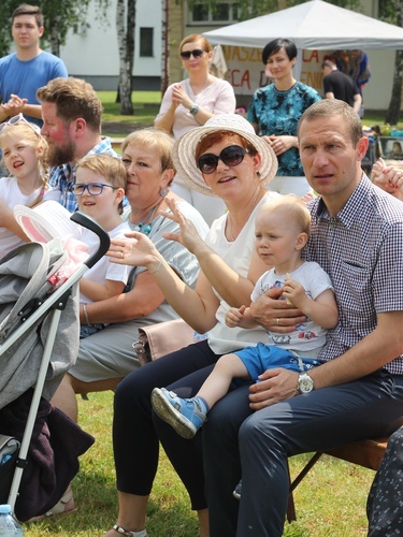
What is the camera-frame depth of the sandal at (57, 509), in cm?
422.7
